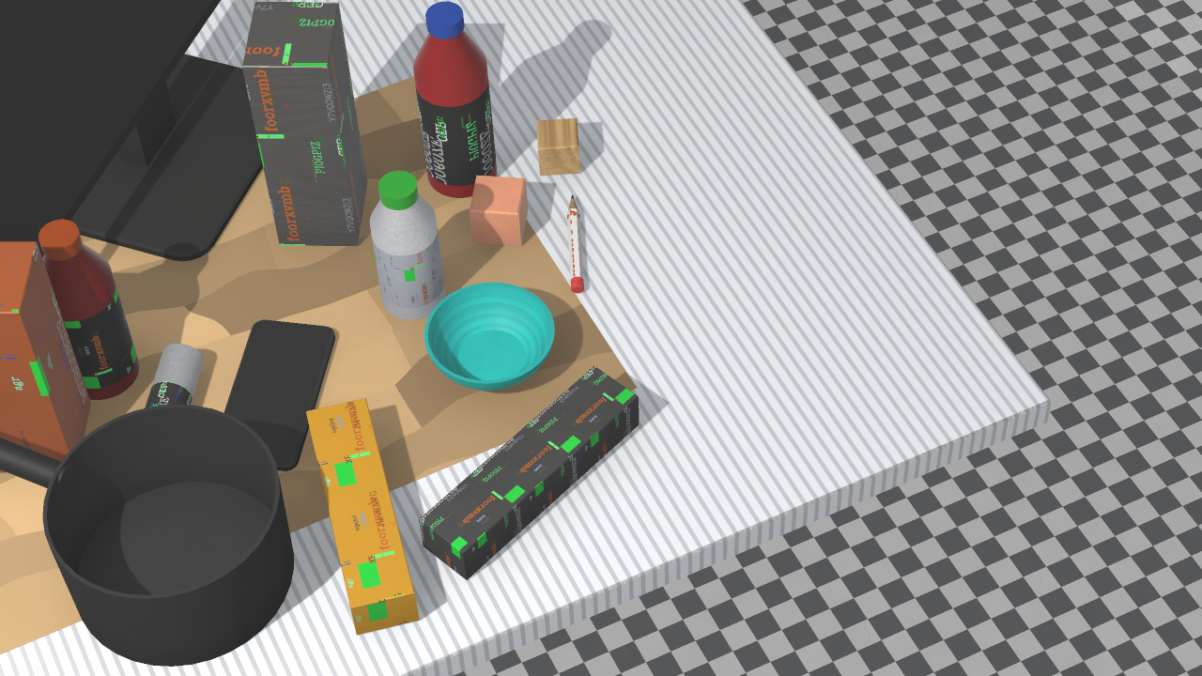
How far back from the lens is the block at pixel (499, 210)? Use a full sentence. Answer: The depth at the block at pixel (499, 210) is 1.88 meters.
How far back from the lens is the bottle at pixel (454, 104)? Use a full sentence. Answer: The depth at the bottle at pixel (454, 104) is 1.86 meters.
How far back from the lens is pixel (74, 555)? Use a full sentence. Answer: The depth at pixel (74, 555) is 1.71 meters.
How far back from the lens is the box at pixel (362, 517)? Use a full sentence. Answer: The depth at the box at pixel (362, 517) is 1.69 meters.
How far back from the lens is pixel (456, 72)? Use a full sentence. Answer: The depth at pixel (456, 72) is 1.84 meters.
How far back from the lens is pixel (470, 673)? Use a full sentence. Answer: The depth at pixel (470, 673) is 2.69 meters.
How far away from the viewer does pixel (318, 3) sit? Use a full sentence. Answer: Pixel (318, 3) appears at a camera distance of 1.80 meters.
